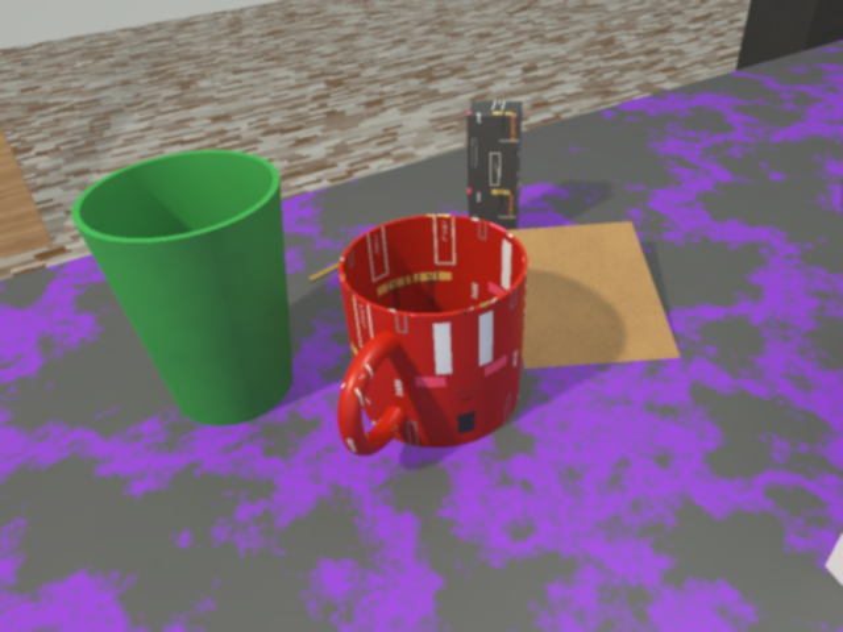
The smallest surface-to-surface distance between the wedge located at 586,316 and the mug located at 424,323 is 0.6 cm.
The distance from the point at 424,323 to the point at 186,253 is 9.7 cm.
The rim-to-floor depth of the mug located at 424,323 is 7.4 cm.
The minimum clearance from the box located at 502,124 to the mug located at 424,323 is 9.8 cm.
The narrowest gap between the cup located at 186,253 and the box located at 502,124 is 14.2 cm.
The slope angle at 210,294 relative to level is 83°.
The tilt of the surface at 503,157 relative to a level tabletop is 90°.
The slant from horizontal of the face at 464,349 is 90°.
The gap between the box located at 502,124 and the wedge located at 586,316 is 1.8 cm.
